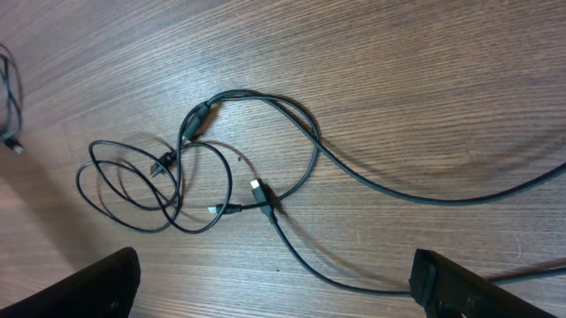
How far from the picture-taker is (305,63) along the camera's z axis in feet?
0.696

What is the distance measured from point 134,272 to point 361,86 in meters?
0.174

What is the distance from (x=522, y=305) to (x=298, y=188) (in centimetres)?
18.0

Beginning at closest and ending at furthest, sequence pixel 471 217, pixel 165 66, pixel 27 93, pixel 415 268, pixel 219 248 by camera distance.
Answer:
1. pixel 415 268
2. pixel 471 217
3. pixel 165 66
4. pixel 219 248
5. pixel 27 93

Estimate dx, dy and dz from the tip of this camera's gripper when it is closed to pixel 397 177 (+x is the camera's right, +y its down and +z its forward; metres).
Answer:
(0.084, -0.021, 0.110)

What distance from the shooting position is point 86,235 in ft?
1.208

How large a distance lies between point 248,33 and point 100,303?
20.4 centimetres

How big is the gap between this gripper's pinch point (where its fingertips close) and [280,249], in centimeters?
16.8

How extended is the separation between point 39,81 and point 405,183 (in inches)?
16.27

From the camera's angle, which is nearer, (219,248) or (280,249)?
(280,249)

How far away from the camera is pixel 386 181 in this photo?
0.208 metres

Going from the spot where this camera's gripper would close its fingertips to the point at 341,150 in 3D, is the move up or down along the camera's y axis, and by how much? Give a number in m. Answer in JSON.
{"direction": "up", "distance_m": 0.041}

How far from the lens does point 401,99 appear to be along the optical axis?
193 millimetres

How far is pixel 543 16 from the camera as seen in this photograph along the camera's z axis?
0.157 meters

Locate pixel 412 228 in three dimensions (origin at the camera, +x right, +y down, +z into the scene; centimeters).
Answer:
(9.7, 5.1, 20.8)

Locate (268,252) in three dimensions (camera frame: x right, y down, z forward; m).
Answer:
(-0.011, 0.086, 0.262)

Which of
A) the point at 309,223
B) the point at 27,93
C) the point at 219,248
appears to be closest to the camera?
the point at 309,223

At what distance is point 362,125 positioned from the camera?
206mm

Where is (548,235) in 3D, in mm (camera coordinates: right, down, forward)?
(167, 48, 177)

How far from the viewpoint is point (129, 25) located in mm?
267

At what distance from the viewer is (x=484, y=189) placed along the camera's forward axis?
185 mm

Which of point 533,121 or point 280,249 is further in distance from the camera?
point 280,249

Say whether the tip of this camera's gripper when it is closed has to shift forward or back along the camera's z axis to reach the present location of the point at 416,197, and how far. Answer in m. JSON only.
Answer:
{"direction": "forward", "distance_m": 0.092}

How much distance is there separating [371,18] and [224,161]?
16.1 cm

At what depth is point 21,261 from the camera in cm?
45.3

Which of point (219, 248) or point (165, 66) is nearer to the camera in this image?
point (165, 66)

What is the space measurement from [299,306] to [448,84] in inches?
8.64
